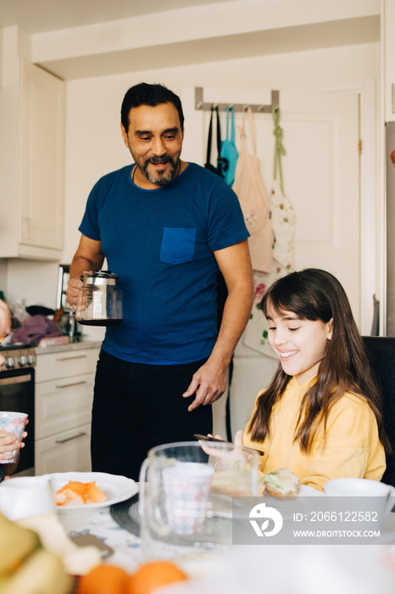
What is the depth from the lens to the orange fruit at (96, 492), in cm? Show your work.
Edge pixels: (94, 481), (94, 503)
True span parallel to the image plane ~ 3.2 cm
Apparent span = 503 - 481 = 22 px
Focal length ~ 550 px
Distance from the camera = focal length * true span / apparent span = 550 * 3.2 / 22 = 80.0 cm
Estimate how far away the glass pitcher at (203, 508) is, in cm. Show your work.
Edge pixels: (138, 494), (258, 494)
True span parallel to the image plane ~ 12.0 cm
Apparent span = 258 - 138 = 120 px
Distance from the camera = focal length * true span / apparent span = 550 * 12.0 / 120 = 55.0 cm
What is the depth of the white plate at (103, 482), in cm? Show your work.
Edge pixels: (54, 492), (138, 486)
True span parallel to the image plane ~ 13.4 cm
Apparent span = sqrt((138 - 54)**2 + (492 - 486)**2) = 84 px
Distance from the camera = focal length * true span / apparent span = 550 * 13.4 / 84 = 87.7 cm
